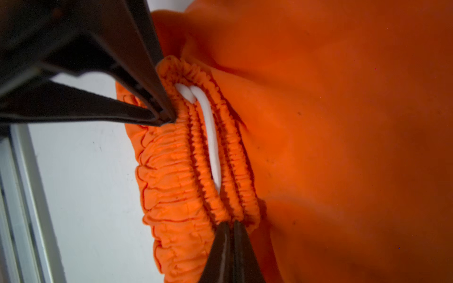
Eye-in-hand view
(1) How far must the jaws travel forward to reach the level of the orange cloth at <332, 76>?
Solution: Close to 4.1 cm.
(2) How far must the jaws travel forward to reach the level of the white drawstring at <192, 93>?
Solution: Close to 4.2 cm.
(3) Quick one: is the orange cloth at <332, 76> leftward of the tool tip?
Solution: no
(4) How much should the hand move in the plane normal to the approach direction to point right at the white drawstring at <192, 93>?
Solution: The alignment correction needed for the white drawstring at <192, 93> in the tool frame is 2.3 cm to the left and 6.7 cm up.
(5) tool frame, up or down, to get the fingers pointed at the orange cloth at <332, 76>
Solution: For pointing at the orange cloth at <332, 76>, the required vertical shift in the tool frame is up.
